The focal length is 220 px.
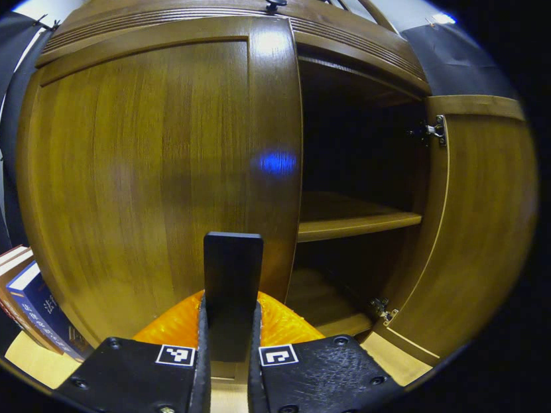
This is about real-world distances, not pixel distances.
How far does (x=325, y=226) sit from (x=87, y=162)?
0.242 metres

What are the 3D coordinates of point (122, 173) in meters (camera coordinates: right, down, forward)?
(-0.102, -0.025, 0.114)

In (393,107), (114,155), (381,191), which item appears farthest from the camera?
(381,191)

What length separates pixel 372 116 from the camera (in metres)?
0.354

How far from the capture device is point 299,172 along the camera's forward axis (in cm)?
13.9

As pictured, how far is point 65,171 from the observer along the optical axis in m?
0.100

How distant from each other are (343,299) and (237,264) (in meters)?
0.479

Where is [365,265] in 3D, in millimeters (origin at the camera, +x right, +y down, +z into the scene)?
(210, 150, 438)

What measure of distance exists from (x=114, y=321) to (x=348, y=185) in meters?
0.505

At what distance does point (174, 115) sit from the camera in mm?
113

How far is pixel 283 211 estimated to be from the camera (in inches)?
5.69

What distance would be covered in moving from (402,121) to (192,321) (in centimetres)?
40.2

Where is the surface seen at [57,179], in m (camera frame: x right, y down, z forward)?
(-0.170, -0.023, 0.099)

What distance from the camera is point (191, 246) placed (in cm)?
14.0

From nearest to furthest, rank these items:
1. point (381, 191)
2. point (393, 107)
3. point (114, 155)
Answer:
point (114, 155) → point (393, 107) → point (381, 191)

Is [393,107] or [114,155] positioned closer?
[114,155]

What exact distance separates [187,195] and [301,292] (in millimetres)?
494

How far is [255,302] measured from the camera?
0.118 metres

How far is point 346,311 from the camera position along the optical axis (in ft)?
1.418

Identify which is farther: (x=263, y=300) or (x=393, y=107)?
(x=393, y=107)

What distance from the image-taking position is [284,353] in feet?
0.222
